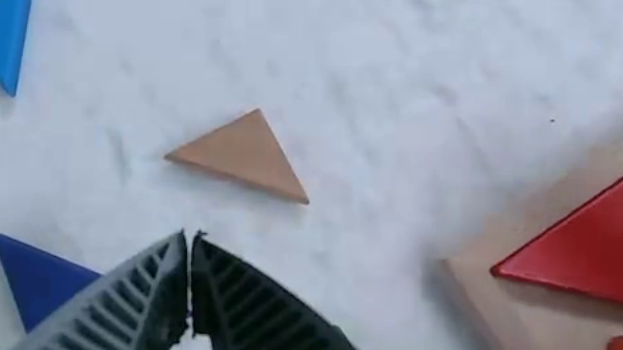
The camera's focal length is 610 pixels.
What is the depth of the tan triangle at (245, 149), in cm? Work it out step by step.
Actual size ≈ 2.4 cm
Edge pixels: (236, 180), (259, 109)
Apparent size = sqrt((259 - 236)^2 + (180 - 109)^2) = 75 px
Depth = focal length * actual size / apparent size = 610 * 2.4 / 75 = 19.5 cm
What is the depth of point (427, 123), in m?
0.199
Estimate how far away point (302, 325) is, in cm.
9.9
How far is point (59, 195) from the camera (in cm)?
19.5
